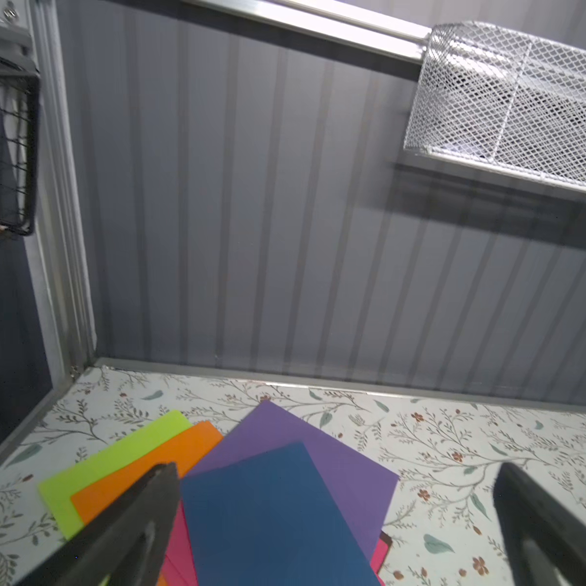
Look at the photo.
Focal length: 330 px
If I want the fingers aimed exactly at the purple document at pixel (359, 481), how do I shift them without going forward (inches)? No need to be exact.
The lateral and vertical move bringing the gripper in line with the purple document at pixel (359, 481) is 1 inch right and 11 inches down.

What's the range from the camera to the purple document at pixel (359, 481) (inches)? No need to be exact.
The image puts the purple document at pixel (359, 481) at a depth of 16 inches.

